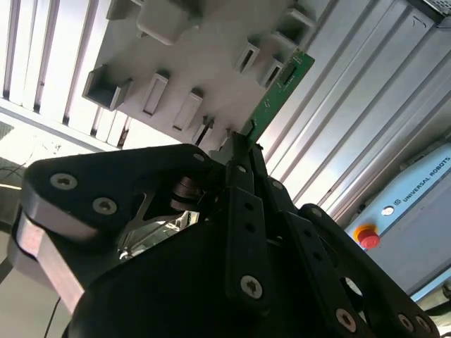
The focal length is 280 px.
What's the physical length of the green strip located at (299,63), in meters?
0.055 m
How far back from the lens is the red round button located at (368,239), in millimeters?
405 mm
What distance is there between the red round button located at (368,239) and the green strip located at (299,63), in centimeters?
34.7 cm
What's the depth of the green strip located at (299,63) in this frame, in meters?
0.149 m
